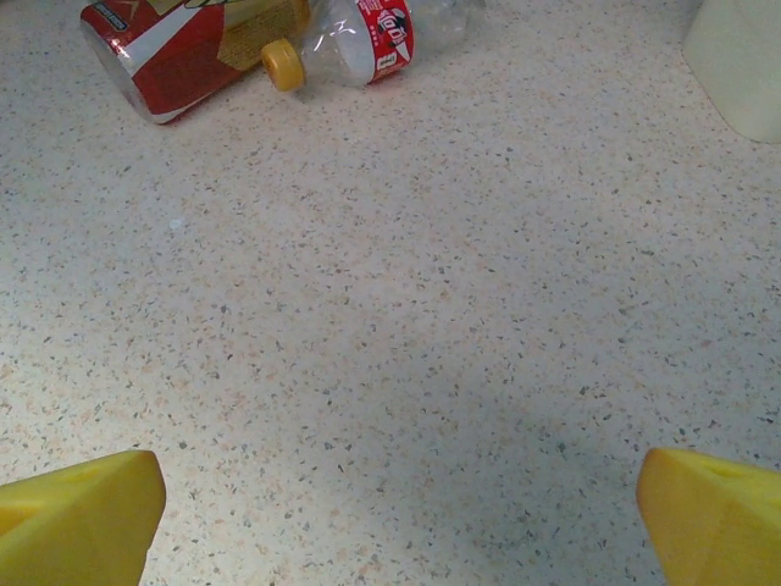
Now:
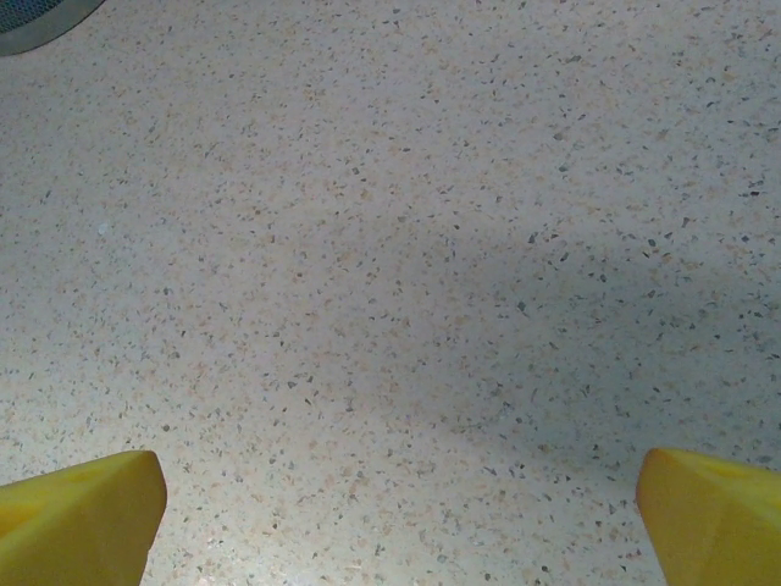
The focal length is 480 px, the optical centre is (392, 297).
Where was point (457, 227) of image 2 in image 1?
[520, 356]
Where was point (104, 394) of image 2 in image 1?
[124, 387]
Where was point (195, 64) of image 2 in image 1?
[315, 114]
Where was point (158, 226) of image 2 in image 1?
[234, 244]
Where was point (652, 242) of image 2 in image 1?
[682, 431]
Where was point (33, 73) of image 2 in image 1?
hidden
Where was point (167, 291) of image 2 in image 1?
[225, 309]
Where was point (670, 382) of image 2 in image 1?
hidden
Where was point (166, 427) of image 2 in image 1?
[183, 445]
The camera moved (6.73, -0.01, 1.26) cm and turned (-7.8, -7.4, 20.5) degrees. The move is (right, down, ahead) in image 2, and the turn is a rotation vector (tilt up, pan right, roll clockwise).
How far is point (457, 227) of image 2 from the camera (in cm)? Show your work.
Same point in image 1: (520, 356)
Lens distortion: small
Without the rotation = (520, 356) rotated by (7.8, 7.4, -20.5) degrees = (589, 231)
Shift in x = 589 - 457 = 132 px
Pixels from centre = 589 - 392 = 197 px
Depth = (focal length · move right - pixels from centre · move ahead) / shift = (480 · 6.73 - 197 · 1.26) / 132 = (3230.4 - 248.22) / 132 = 2982.18 / 132 = 22.6 cm
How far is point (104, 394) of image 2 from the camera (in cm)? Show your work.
Same point in image 1: (124, 387)
Lens distortion: small
Without the rotation = (124, 387) rotated by (7.8, 7.4, -20.5) degrees = (237, 389)
Shift in x = 237 - 104 = 133 px
Pixels from centre = 237 - 392 = -155 px
Depth = (focal length · move right - pixels from centre · move ahead) / shift = (480 · 6.73 - (-155) · 1.26) / 133 = (3230.4 - (-195.3)) / 133 = 3425.7 / 133 = 25.8 cm
